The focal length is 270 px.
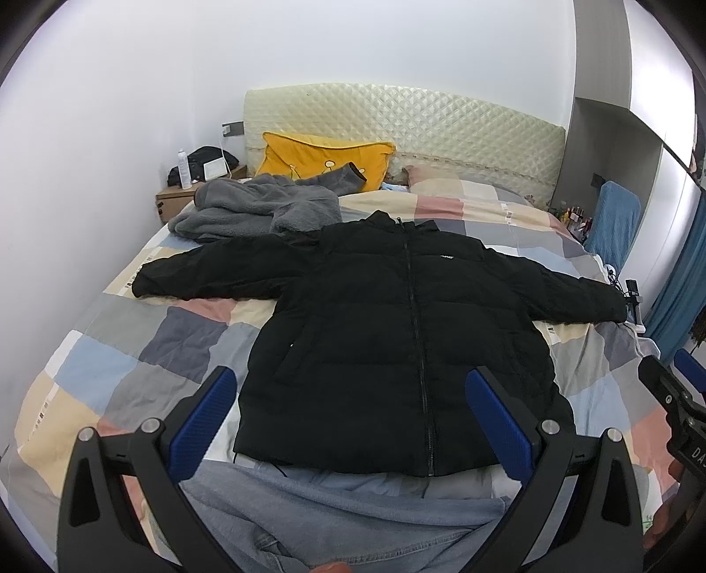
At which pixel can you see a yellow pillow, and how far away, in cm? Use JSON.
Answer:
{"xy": [322, 154], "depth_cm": 113.3}

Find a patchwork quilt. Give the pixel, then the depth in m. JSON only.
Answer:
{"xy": [145, 335], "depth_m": 0.471}

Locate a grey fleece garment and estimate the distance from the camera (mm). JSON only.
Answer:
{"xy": [256, 207], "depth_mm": 794}

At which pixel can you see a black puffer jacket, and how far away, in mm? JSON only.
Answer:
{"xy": [388, 335], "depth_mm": 432}

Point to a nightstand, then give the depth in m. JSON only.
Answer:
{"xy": [176, 194], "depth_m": 1.142}

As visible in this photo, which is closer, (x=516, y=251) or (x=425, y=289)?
(x=425, y=289)

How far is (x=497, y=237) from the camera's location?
803mm

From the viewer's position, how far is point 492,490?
283 mm

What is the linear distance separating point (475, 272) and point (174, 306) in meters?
0.70

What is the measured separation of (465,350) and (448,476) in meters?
0.20

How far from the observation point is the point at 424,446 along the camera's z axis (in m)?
0.28

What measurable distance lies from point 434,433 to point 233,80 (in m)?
1.76

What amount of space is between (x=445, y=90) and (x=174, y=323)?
4.762ft

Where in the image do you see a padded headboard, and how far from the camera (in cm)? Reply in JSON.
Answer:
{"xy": [419, 119], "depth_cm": 107.9}

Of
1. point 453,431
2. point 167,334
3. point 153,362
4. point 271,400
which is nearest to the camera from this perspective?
point 453,431

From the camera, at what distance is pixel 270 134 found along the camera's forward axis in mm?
1117

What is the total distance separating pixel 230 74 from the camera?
1067mm

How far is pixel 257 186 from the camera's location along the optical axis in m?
0.91

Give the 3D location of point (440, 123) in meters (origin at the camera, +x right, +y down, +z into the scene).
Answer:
(0.433, -0.798, 1.069)

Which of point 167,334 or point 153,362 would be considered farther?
point 167,334

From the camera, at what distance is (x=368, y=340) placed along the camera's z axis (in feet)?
1.40

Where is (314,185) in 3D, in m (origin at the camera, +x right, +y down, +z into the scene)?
(-0.137, -0.409, 1.007)

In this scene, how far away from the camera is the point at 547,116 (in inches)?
36.98
